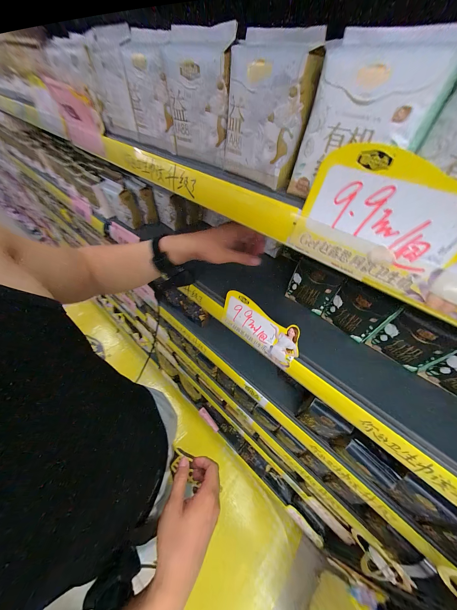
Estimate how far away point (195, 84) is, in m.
0.23
